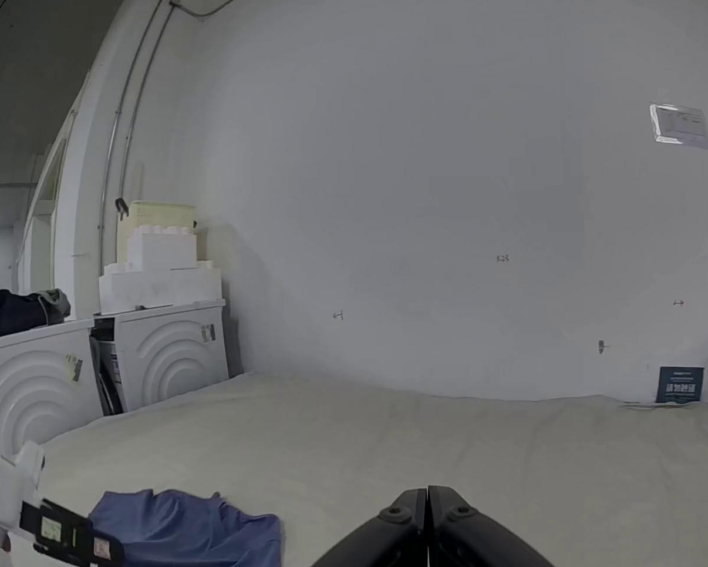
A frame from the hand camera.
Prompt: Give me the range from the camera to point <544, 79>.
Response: Looks like 945 millimeters.

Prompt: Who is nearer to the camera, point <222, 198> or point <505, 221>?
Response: Point <505, 221> is nearer the lens.

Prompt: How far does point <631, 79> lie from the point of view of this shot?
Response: I'd estimate 776 millimeters.

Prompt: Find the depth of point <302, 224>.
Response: Depth: 1461 millimeters.

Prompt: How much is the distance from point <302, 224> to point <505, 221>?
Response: roughly 843 millimeters

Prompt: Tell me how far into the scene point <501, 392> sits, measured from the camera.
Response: Somewhere near 1022 millimeters.

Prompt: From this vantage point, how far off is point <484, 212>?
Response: Roughly 1067 millimeters.

